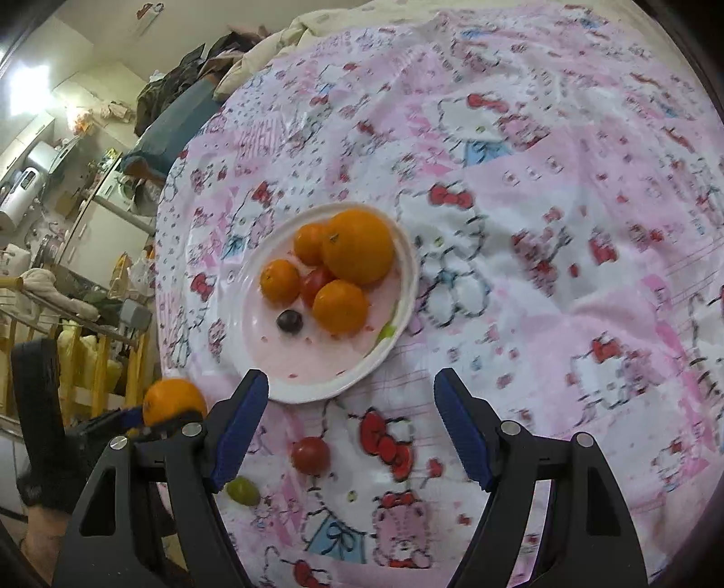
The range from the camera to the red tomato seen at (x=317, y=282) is twenty-five centimetres.
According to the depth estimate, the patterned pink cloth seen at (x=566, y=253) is sixteen centimetres from the camera.
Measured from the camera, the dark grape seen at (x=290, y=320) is twenty-five centimetres away.
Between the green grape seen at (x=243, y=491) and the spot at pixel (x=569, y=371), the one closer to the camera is the spot at pixel (x=569, y=371).
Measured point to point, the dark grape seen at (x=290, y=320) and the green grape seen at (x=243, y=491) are seventeen centimetres apart.
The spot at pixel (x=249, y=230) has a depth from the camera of thirty-five centimetres.
